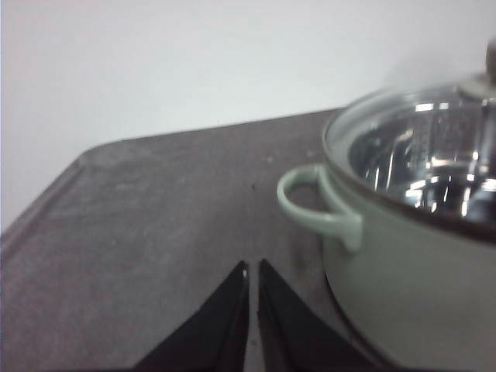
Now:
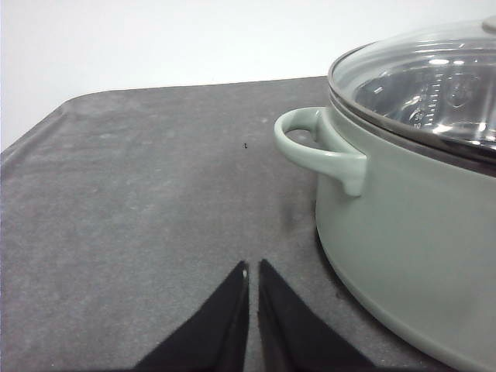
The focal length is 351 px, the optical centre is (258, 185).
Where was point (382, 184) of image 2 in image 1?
[377, 241]
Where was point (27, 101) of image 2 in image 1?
[45, 155]
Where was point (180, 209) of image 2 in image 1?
[195, 257]
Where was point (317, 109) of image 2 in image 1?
[315, 167]
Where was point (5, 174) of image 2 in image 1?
[29, 232]
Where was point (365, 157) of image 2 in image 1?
[359, 219]
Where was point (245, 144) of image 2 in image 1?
[252, 186]
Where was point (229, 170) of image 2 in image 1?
[239, 214]
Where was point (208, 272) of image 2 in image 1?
hidden
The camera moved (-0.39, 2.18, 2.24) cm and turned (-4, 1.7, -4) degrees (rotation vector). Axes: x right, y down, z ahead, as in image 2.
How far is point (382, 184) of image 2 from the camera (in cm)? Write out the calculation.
In image 1: (377, 241)
Lens distortion: small
Without the rotation = (377, 241) rotated by (4, -1.7, 4) degrees = (361, 223)
Shift in y = 223 - 184 = 39 px
Pixels from centre = 223 - 185 = 38 px
Depth = (focal length * move down - pixels from centre * move ahead) / shift = (351 * 2.18 - 38 * 2.24) / 39 = (765.18 - 85.12) / 39 = 680.06 / 39 = 17.4 cm
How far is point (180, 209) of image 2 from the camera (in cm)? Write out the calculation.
In image 1: (195, 257)
Lens distortion: small
Without the rotation = (195, 257) rotated by (4, -1.7, 4) degrees = (181, 227)
Shift in y = 227 - 209 = 18 px
Pixels from centre = 227 - 185 = 42 px
Depth = (focal length * move down - pixels from centre * move ahead) / shift = (351 * 2.18 - 42 * 2.24) / 18 = (765.18 - 94.08) / 18 = 671.1 / 18 = 37.3 cm
